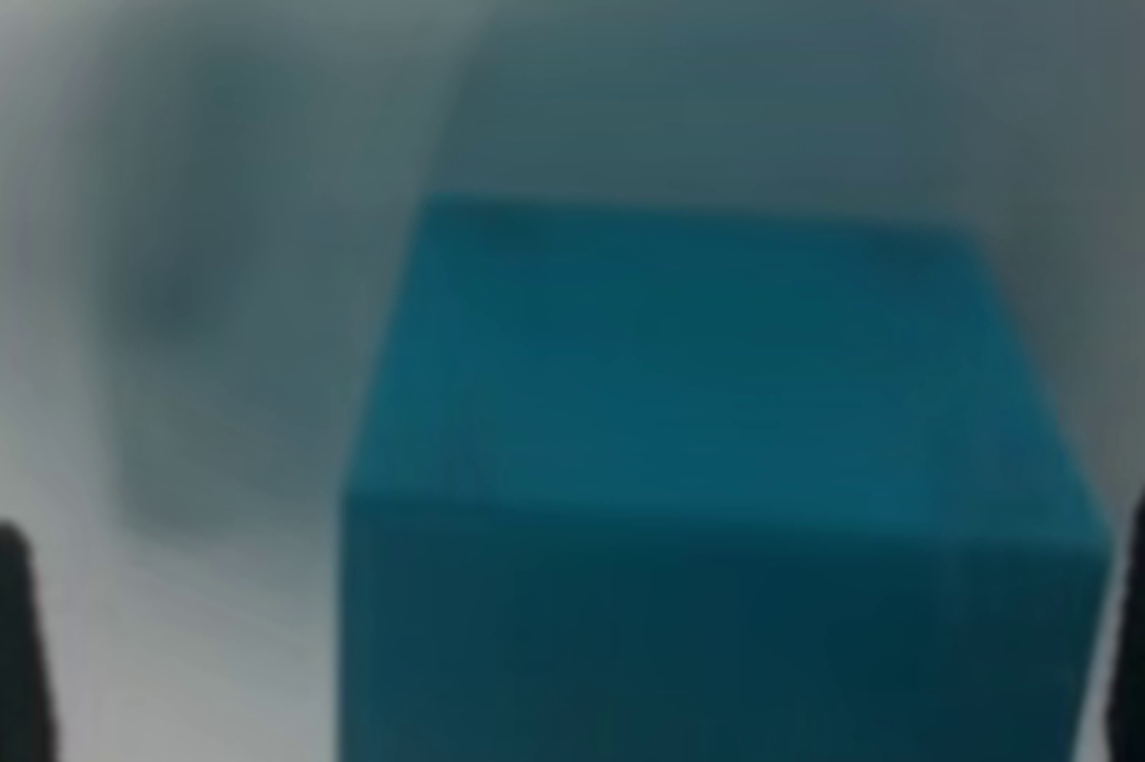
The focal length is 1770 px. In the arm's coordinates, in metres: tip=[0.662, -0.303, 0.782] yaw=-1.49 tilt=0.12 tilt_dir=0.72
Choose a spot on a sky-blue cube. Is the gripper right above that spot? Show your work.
Sky-blue cube: at (717, 512)
Spot straight below the gripper: (539, 590)
Gap right in the image ≈ 0.010 m
Gap up in the image ≈ 0.017 m
Image right, in the arm's axes = (cos(yaw), sin(yaw)) = (cos(-1.49), sin(-1.49)) = (0.081, -0.997)
Image up, in the arm's axes = (-sin(yaw), cos(yaw)) = (0.997, 0.081)
Move = gap right × image right + gap up × image up = 0.010 × (0.081, -0.997) + 0.017 × (0.997, 0.081) = (0.018, -0.009) m
New position = tip + move = (0.662, -0.303) + (0.018, -0.009) = (0.680, -0.312) m
Distance to move = √(0.018² + (-0.009)²) = 0.02012 m
Lined up (within 0.02 m)? 0.02012 ≥ 0.02, so no
